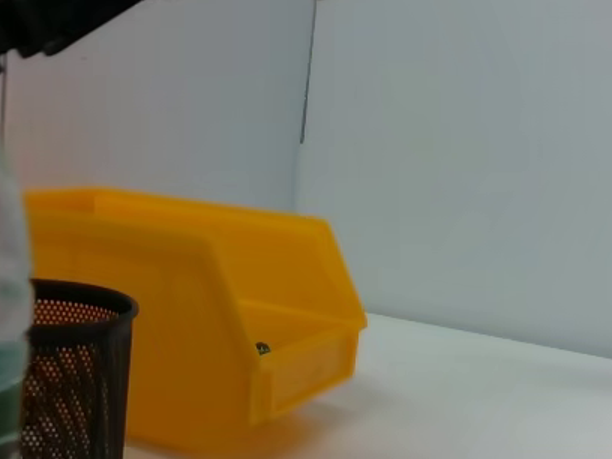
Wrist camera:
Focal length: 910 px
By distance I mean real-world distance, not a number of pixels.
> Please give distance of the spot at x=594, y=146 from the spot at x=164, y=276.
487 mm
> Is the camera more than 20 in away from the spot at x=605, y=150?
Yes
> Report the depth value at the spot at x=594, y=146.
814 mm
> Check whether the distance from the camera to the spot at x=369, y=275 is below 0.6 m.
No
